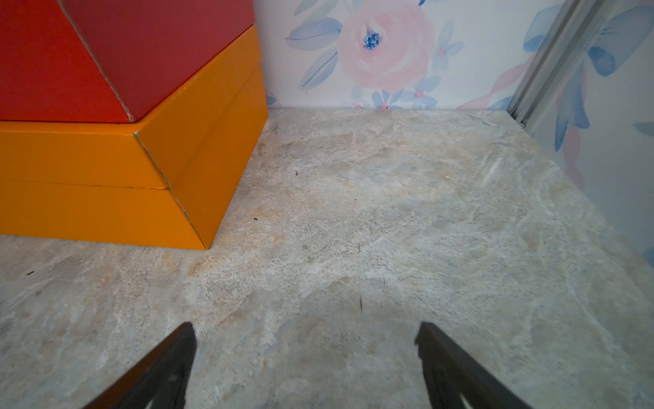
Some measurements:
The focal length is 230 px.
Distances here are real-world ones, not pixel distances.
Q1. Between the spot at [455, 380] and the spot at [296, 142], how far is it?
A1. 29.7 centimeters

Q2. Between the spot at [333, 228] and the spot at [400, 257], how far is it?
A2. 6.6 centimeters

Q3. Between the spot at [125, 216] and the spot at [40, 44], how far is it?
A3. 11.7 centimeters

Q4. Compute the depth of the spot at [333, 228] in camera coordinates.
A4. 22.8 centimeters

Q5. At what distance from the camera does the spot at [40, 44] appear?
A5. 10.6 centimeters

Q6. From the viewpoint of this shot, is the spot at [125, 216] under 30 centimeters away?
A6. yep

